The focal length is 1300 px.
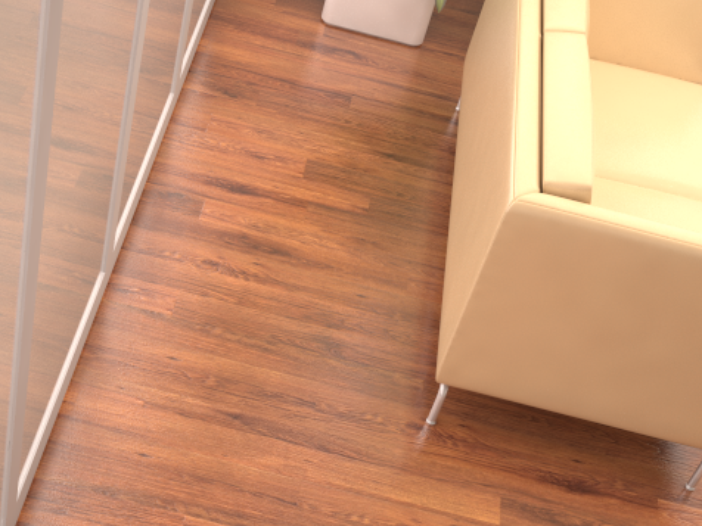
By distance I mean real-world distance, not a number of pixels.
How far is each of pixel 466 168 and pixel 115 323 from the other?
47.8 inches

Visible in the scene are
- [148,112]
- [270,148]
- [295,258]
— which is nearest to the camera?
[148,112]

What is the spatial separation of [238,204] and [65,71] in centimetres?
195

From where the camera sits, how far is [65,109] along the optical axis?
2551 millimetres

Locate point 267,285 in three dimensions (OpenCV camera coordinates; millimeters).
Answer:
(-261, 69, 4112)

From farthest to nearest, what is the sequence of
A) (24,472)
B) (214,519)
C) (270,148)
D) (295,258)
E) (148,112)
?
(270,148) > (295,258) > (148,112) > (214,519) > (24,472)

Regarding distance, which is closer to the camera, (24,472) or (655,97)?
(24,472)

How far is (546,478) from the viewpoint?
12.3 ft

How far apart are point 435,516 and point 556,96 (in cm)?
119

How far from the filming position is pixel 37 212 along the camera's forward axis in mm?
2455

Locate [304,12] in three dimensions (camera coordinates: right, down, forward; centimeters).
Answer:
(-20, -100, 551)

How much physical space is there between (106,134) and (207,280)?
3.08ft

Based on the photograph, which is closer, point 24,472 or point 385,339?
point 24,472

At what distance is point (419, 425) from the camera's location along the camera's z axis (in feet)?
12.4

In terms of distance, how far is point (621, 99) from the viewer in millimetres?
4659

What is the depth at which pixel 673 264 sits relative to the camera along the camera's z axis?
338cm

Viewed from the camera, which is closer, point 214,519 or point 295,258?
point 214,519

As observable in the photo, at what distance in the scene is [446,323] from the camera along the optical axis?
12.3 feet

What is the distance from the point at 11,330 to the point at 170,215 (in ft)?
5.91

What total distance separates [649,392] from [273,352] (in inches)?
42.2

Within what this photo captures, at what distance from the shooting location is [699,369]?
11.7 ft

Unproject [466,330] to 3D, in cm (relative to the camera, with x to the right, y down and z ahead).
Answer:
(31, 19, 357)

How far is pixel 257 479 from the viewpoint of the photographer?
3.46 m
